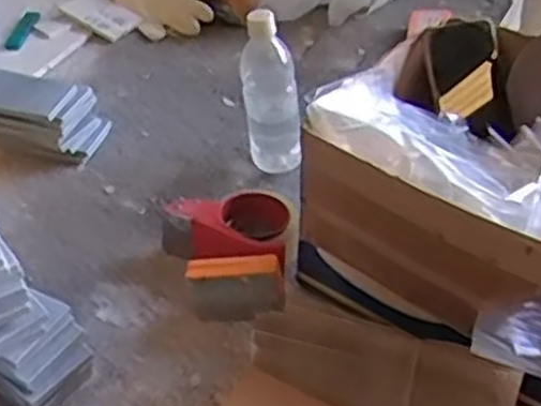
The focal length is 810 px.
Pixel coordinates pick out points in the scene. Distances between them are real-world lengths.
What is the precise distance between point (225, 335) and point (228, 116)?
1.277 ft

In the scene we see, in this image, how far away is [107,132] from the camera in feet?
3.53

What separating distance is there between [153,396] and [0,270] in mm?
200

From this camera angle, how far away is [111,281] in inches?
34.61

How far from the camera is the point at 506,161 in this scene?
75.7cm

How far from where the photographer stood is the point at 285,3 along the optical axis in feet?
4.57

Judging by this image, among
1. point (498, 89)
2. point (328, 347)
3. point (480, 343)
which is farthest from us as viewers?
point (498, 89)

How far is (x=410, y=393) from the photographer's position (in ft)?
2.12

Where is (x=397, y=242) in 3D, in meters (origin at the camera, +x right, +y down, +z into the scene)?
(0.108, 0.034, 0.701)

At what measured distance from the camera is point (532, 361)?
0.55 meters

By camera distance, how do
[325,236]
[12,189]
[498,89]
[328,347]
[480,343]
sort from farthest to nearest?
1. [12,189]
2. [498,89]
3. [325,236]
4. [328,347]
5. [480,343]

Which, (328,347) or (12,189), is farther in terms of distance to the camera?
(12,189)

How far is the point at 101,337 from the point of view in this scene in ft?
2.70

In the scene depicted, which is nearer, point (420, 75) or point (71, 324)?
point (71, 324)

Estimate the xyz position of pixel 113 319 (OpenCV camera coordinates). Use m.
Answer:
(-0.165, 0.122, 0.840)

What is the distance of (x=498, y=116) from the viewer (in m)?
0.85

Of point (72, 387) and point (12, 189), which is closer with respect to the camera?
point (72, 387)

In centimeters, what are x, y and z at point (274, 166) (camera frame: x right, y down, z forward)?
(0.5, -4.5, 100.7)

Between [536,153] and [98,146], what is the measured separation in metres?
0.56

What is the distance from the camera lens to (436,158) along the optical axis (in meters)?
0.72

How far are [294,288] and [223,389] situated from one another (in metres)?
0.16

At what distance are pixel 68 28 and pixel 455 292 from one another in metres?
0.86

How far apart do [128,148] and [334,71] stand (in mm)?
342
